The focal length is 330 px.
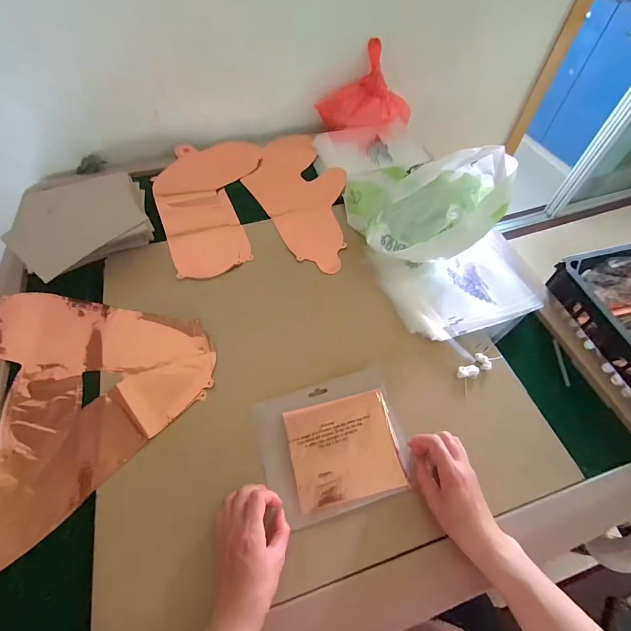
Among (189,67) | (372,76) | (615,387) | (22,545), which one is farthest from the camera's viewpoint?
(372,76)

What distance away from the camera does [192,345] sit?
1.710 feet

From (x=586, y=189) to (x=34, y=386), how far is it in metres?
2.367

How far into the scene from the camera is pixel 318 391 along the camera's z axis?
1.576 feet

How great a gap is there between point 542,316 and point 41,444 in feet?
2.550

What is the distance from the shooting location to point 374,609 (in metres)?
0.400

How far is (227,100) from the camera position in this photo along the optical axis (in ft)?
2.607

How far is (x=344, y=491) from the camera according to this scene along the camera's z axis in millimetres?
418

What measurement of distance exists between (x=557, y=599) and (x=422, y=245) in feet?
1.536

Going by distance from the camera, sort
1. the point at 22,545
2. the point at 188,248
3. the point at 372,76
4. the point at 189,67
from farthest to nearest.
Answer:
the point at 372,76 → the point at 189,67 → the point at 188,248 → the point at 22,545

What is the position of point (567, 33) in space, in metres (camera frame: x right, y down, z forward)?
(0.733, -0.820, 0.970)

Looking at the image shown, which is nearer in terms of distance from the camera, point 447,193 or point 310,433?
point 310,433

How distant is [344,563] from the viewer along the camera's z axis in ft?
1.258

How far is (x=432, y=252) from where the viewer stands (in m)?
0.575

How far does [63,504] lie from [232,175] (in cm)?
67.3

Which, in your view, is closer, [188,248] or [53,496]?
[53,496]

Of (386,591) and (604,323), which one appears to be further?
(604,323)

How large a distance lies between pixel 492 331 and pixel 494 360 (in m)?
0.051

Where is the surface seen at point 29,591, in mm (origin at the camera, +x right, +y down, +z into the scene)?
(-324, 312, 377)

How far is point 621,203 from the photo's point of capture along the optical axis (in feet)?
6.392

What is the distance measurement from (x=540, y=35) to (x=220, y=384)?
133.3 cm

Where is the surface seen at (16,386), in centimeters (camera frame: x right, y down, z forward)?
(-43.9, 10.4, 48.9)

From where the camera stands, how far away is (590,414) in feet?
1.567
